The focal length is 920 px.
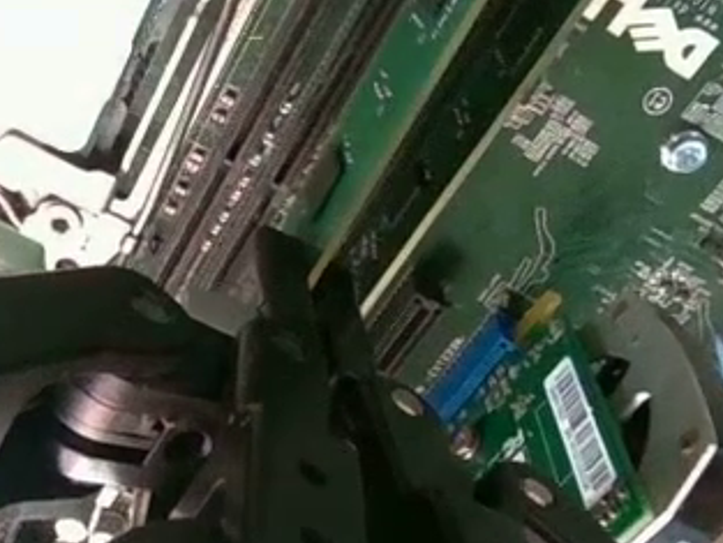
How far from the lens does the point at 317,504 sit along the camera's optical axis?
9.0 centimetres

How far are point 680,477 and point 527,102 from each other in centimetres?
7.5

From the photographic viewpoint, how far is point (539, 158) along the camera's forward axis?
0.183 meters

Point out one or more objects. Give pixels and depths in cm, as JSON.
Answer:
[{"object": "ram", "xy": [435, 75], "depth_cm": 15.8}]

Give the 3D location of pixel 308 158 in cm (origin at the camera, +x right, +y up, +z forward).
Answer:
(-1.1, 2.2, 18.0)

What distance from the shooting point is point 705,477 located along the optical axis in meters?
0.134

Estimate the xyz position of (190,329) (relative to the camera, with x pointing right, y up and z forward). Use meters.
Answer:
(-0.023, -0.008, 0.122)

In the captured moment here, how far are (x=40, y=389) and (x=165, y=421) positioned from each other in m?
0.017

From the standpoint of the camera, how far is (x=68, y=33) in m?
0.162

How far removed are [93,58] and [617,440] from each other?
111mm

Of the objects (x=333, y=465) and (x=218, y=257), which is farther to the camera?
(x=218, y=257)

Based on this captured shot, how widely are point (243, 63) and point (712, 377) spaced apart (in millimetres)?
96

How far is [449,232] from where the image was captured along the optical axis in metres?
0.191

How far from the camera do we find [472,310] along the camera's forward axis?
0.200 m

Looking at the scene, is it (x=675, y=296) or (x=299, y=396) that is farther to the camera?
(x=675, y=296)

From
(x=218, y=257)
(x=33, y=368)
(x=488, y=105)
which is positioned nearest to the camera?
(x=33, y=368)

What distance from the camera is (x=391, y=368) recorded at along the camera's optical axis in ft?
0.642

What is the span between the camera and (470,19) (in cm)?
15.7
